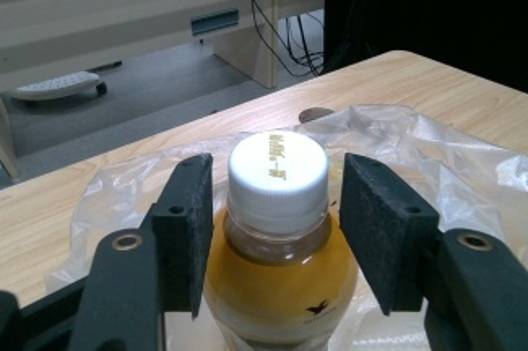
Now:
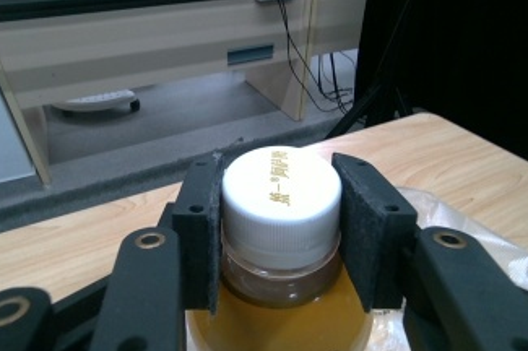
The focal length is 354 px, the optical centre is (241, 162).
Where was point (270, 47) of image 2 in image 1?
[235, 13]
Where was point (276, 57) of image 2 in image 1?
[243, 23]
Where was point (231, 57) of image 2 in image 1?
[195, 26]
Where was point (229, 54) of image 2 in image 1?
[193, 23]
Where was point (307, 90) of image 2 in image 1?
[278, 55]
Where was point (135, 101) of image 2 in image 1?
[101, 84]
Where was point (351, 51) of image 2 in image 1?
[318, 11]
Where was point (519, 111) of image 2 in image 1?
[487, 54]
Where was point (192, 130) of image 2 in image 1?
[163, 108]
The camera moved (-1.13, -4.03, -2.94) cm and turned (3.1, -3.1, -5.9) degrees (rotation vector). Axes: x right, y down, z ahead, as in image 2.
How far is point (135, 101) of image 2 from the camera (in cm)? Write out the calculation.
Same point in image 1: (101, 84)
Lens distortion: small
With the camera's turn undone = (101, 84) rotated by (-3.1, 3.1, 5.9) degrees = (132, 93)
Shift in y = 93 - 101 = -8 px, too small to triangulate
Estimated depth: about 184.7 cm
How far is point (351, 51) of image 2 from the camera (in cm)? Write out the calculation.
Same point in image 1: (318, 11)
Lens distortion: small
With the camera's turn undone = (318, 11) rotated by (-3.1, 3.1, 5.9) degrees = (351, 41)
Shift in y = 41 - 51 = -10 px
Pixels from centre = 41 - 162 = -121 px
Depth = (focal length * move down - pixels from centre * move ahead) / shift = (354 * (-4.03) - (-121) * (-2.94)) / (-10) = (-1426.62 - 355.74) / (-10) = -1782.36 / (-10) = 178.2 cm
